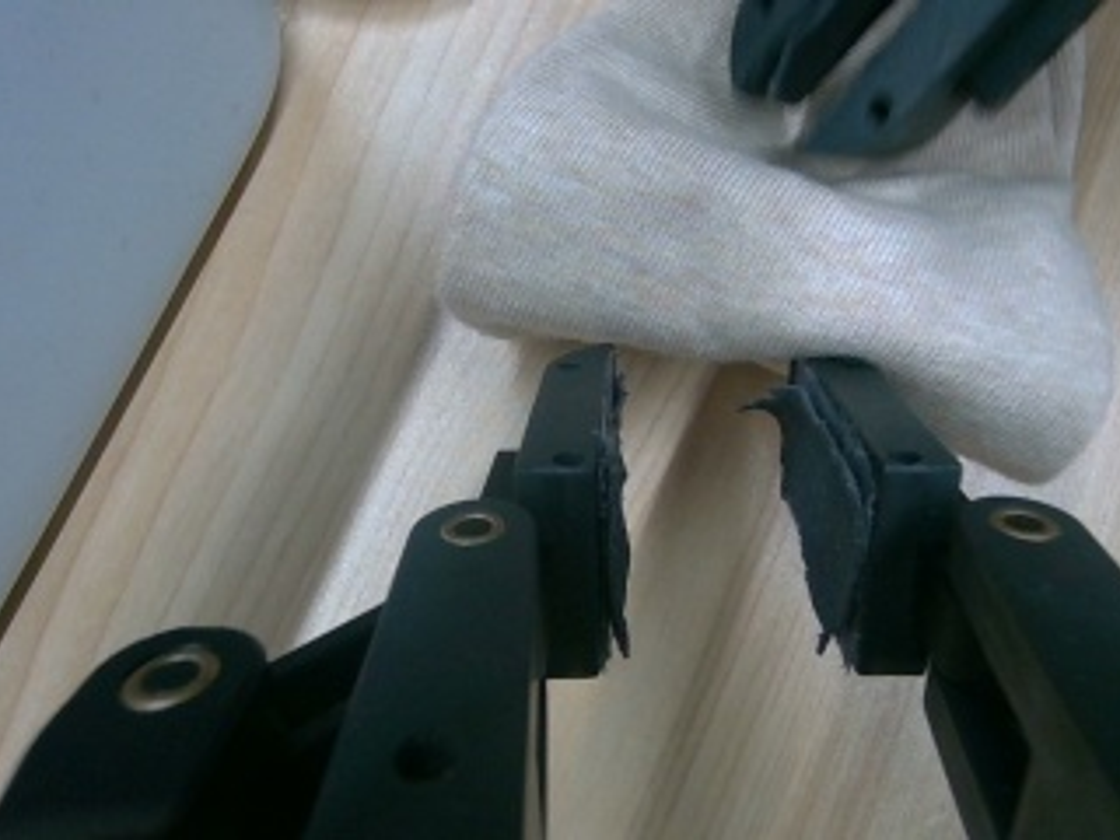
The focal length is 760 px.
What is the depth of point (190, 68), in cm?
11.3
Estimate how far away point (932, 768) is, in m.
0.12
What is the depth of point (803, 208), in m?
0.09
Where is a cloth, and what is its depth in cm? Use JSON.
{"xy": [652, 236], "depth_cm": 9.3}
